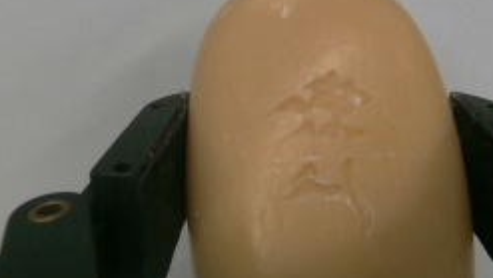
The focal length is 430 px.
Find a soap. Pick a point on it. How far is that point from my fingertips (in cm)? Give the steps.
Where the fingertips would meet: at (312, 127), depth: about 11.4 cm
Soap: at (330, 221), depth: about 7.2 cm
Forward = object depth - fingertip depth = 7.2 - 11.4 = -4.2 cm
Right of the fingertips: about 0.0 cm
Down from the fingertips: about 1.3 cm
Total distance = sqrt(forward^2 + right^2 + down^2) = sqrt((-4.2)^2 + 0.0^2 + 1.3^2) = 4.4 cm
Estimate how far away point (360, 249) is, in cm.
7.1
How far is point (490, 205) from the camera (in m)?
0.080
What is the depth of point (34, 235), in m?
0.060
